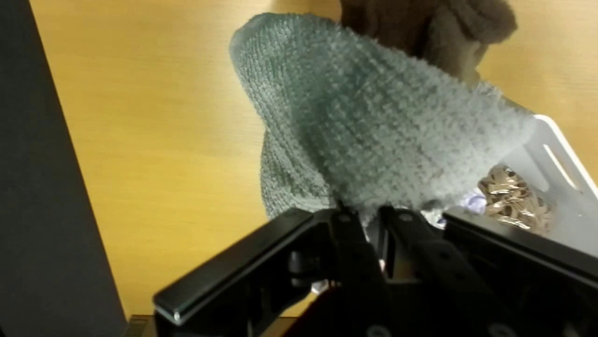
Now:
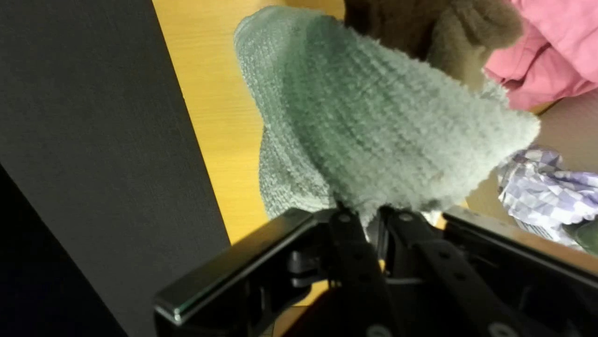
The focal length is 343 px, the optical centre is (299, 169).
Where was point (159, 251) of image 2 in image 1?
[60, 257]
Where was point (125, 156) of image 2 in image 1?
[35, 153]
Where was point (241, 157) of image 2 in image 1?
[115, 164]
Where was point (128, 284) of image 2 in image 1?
[20, 291]
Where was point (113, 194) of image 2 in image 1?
[16, 191]
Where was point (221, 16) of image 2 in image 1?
[98, 39]
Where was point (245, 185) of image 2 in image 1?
[119, 190]
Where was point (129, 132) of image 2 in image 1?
[43, 129]
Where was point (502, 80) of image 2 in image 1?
hidden
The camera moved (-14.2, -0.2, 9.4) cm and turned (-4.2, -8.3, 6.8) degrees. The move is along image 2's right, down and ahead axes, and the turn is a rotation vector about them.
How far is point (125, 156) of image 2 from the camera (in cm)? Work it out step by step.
Same point in image 1: (35, 153)
Lens distortion: small
Without the rotation = (35, 153) rotated by (4.2, 8.3, -6.8) degrees = (105, 156)
Disparity in x = 105 - 125 = -20 px
Pixels from centre = 105 - 299 = -194 px
Depth = (focal length * move right - pixels from centre * move ahead) / disparity = (343 * (-14.2) - (-194) * 9.4) / (-20) = (-4870.6 - (-1823.6)) / (-20) = -3047 / (-20) = 152.3 cm
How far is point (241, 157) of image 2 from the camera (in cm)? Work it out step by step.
Same point in image 1: (115, 164)
Lens distortion: small
Without the rotation = (115, 164) rotated by (4.2, 8.3, -6.8) degrees = (174, 158)
Disparity in x = 174 - 241 = -67 px
Pixels from centre = 174 - 299 = -125 px
Depth = (focal length * move right - pixels from centre * move ahead) / disparity = (343 * (-14.2) - (-125) * 9.4) / (-67) = (-4870.6 - (-1175)) / (-67) = -3695.6 / (-67) = 55.2 cm
